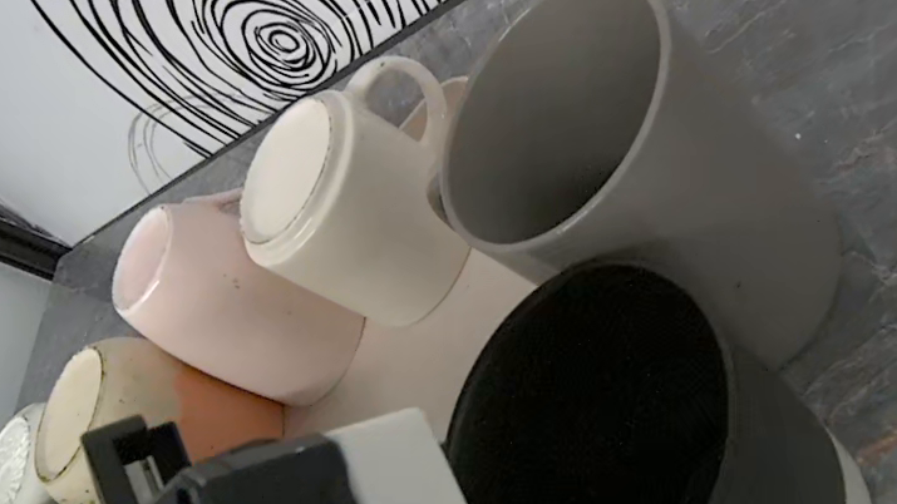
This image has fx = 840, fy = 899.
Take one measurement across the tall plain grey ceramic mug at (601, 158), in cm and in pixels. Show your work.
Physical span ≈ 13.1 cm
Edges: (492, 49), (796, 352)
Span in pixels = √((796 − 492)² + (352 − 49)²) = 429 px
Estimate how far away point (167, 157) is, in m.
0.73
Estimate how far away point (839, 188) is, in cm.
29.4
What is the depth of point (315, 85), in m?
0.63
